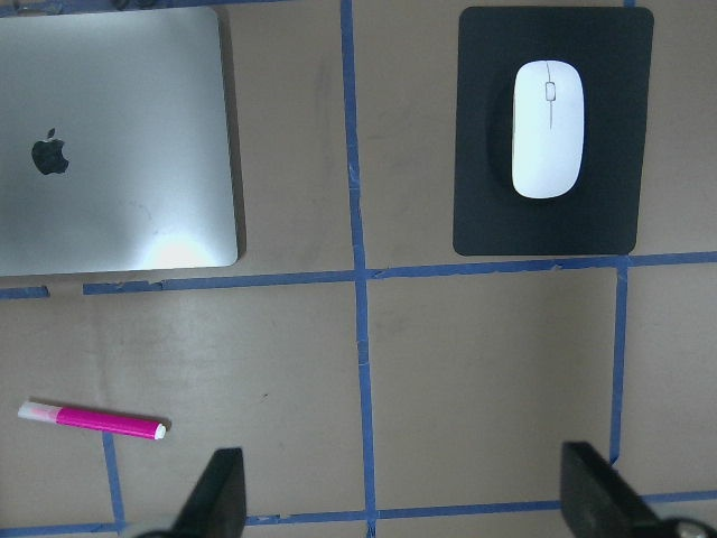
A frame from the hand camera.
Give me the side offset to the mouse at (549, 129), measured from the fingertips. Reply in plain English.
Relative to the jaws, the side-to-side position of the mouse at (549, 129) is 14.1 centimeters right.

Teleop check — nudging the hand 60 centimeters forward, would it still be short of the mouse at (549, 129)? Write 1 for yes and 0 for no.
0

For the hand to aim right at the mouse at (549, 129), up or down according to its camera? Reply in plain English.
From the wrist cam's viewpoint, getting the tool on the mouse at (549, 129) means going up.

